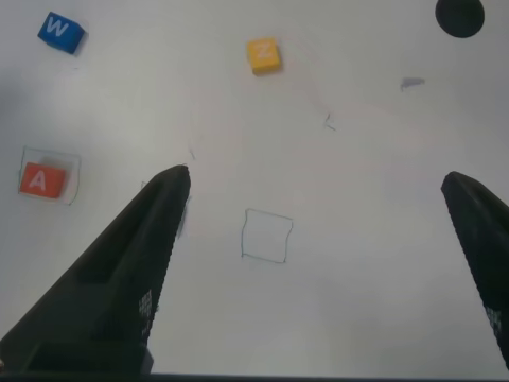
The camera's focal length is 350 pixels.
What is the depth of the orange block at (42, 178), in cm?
33.8
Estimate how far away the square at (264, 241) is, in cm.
35.7
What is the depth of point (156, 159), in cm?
35.4
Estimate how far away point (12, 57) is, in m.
0.352
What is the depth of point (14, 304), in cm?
33.2
